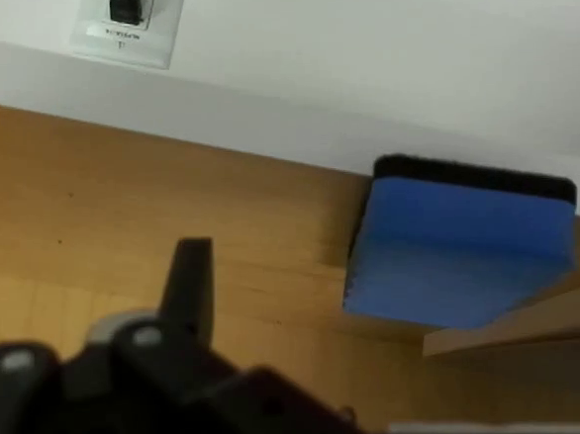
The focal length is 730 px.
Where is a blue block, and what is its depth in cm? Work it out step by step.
Pixel: (464, 244)
Opposite edges: (358, 234), (573, 261)
Size in the image = √((573 - 358)² + (261 - 234)²) = 217 px
Physical size ≈ 5.4 cm
Depth = focal length × physical size / size in the image = 730 × 5.4 / 217 = 18.2 cm
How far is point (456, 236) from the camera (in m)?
0.185
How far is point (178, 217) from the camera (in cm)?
27.2
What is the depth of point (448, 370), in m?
0.470
